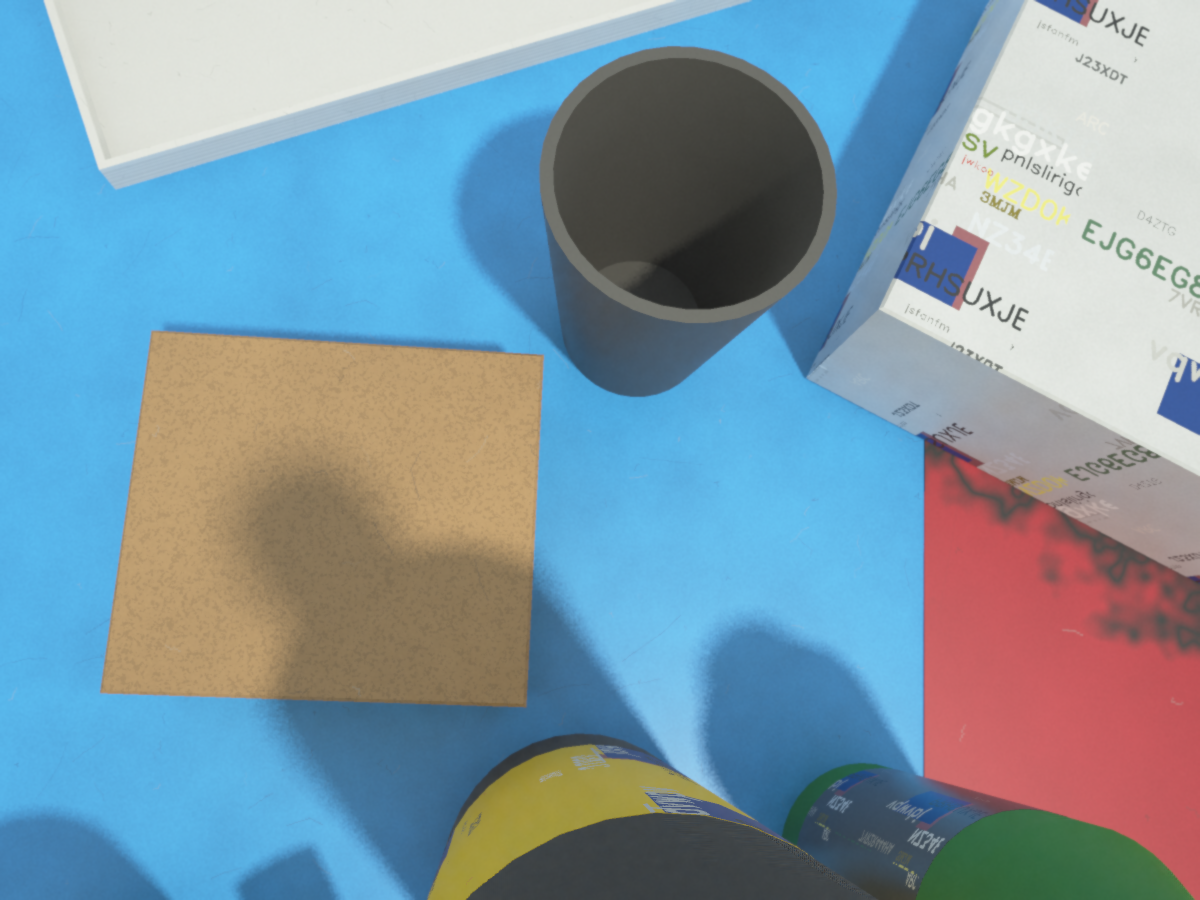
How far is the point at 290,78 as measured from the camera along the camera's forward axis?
30.8 cm

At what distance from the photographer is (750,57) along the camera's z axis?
32.9cm

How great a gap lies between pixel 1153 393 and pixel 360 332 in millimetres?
220

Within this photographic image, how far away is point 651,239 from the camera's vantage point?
0.292m

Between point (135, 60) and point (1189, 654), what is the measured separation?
1.229 ft

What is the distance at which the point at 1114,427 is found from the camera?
0.798ft

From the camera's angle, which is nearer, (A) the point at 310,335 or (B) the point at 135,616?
(B) the point at 135,616

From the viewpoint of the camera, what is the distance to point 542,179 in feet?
0.686

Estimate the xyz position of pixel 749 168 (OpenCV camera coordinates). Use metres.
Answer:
(0.037, -0.070, 0.243)

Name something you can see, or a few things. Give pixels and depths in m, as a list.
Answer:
- cup (678,210): 0.275 m

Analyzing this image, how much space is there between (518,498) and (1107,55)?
0.660 feet

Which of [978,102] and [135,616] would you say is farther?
[978,102]

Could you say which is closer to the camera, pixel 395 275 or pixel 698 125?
pixel 698 125

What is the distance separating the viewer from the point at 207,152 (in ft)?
0.979

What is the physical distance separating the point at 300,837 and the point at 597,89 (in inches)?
8.19

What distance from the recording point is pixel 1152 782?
28.8 centimetres

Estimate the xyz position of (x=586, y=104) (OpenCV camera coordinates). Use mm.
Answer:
(-3, -77, 217)

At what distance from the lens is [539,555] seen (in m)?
0.287
